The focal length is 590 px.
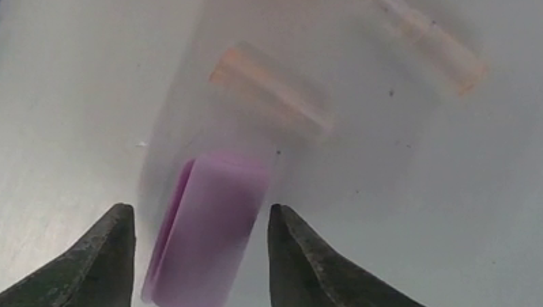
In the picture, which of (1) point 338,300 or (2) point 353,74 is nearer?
(1) point 338,300

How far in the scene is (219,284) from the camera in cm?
14.9

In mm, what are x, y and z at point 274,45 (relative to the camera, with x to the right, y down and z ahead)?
(0, -28, 152)

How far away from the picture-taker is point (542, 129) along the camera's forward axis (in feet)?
0.501

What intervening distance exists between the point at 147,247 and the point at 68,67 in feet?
0.177

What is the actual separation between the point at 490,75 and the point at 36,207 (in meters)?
0.125

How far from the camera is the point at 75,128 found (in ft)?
0.511

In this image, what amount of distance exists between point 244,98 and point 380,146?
0.037 meters

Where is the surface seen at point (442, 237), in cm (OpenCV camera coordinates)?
(4.3, 2.2, 15.7)

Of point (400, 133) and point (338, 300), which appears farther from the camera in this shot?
point (400, 133)

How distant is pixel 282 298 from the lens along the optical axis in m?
0.117

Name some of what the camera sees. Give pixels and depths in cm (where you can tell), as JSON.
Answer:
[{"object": "lilac cap", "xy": [208, 245], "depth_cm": 14.6}, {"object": "clear cap", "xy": [271, 88]}]

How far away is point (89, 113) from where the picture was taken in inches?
6.11

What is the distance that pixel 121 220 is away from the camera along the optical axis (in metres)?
0.126

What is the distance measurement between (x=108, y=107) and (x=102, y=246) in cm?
5.7

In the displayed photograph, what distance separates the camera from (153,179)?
0.515ft

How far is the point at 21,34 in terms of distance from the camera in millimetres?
153
